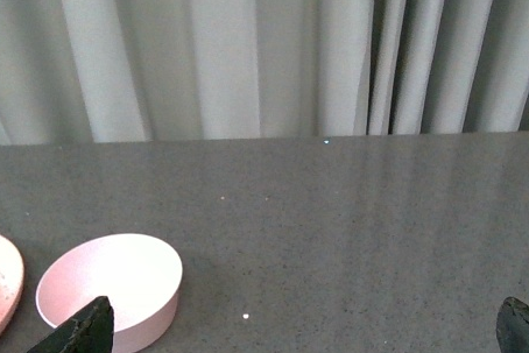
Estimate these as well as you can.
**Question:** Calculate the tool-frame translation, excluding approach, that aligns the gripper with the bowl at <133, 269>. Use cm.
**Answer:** 13.5 centimeters to the left, 20.0 centimeters down

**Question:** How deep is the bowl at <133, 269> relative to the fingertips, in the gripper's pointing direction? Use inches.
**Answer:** 10.7 inches

